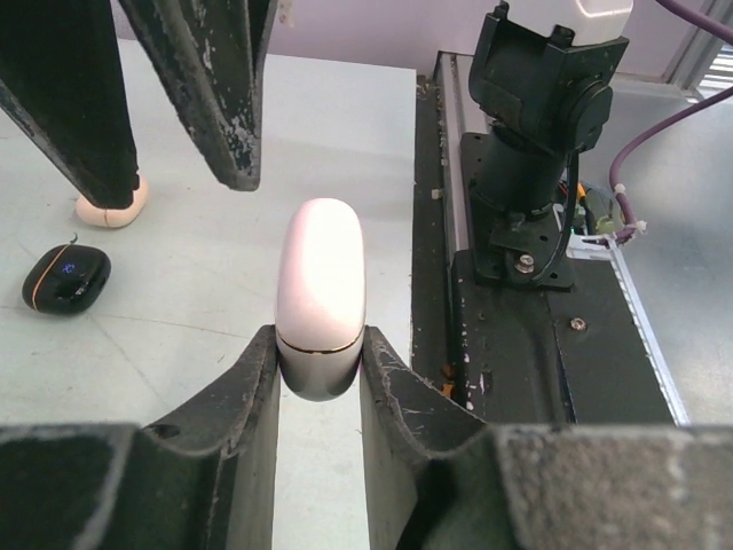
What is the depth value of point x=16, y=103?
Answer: around 9.4 centimetres
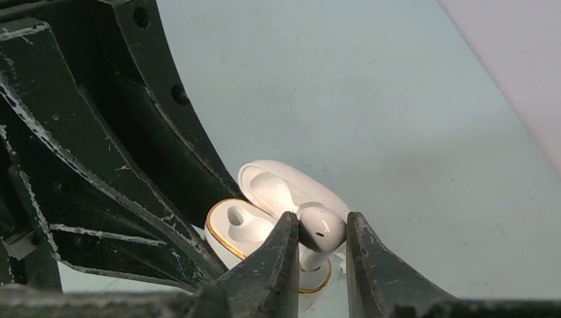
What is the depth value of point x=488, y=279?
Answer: around 50.9 centimetres
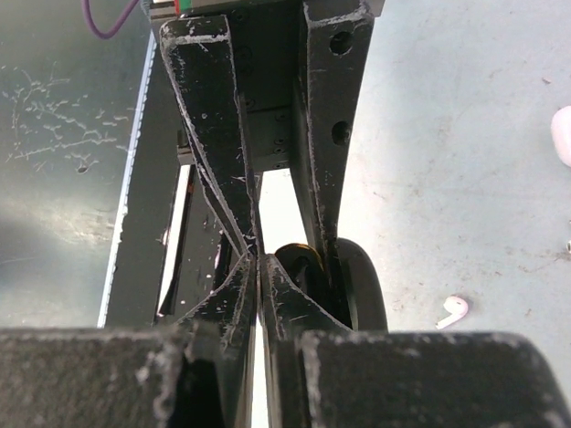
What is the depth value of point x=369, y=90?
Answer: around 39.2 centimetres
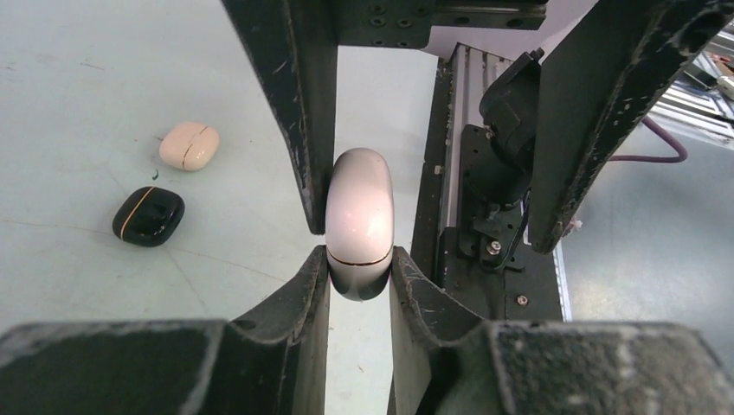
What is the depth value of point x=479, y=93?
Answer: around 54.0 centimetres
